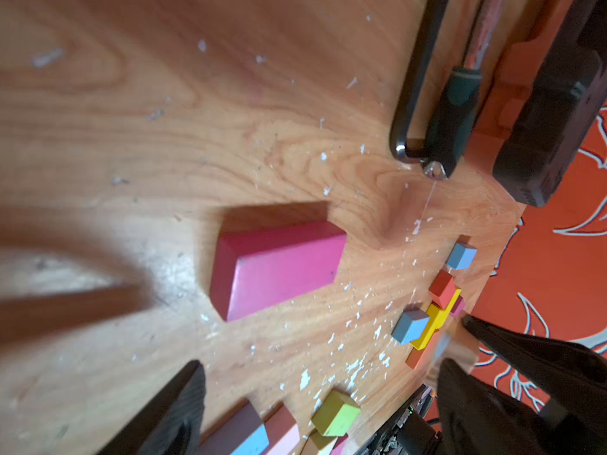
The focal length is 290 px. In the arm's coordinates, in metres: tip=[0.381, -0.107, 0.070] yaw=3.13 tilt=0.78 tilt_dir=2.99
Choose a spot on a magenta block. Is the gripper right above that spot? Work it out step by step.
Magenta block: at (278, 270)
Going straight down, the gripper lands at: (261, 311)
Gap right in the picture ≈ 0.009 m
Gap up in the picture ≈ 0.015 m
Picture right, in the arm's axes = (cos(yaw), sin(yaw)) = (cos(3.13), sin(3.13)) = (-1.000, 0.012)
Picture up, in the arm's axes = (-sin(yaw), cos(yaw)) = (-0.012, -1.000)
Move = gap right × picture right + gap up × picture up = 0.009 × (-1.000, 0.012) + 0.015 × (-0.012, -1.000) = (-0.009, -0.015) m
New position = tip + move = (0.381, -0.107) + (-0.009, -0.015) = (0.372, -0.122) m
Length of the move = √((-0.009)² + (-0.015)²) = 0.017 m
Lined up (within 0.02 m)? 0.017 < 0.02, so yes
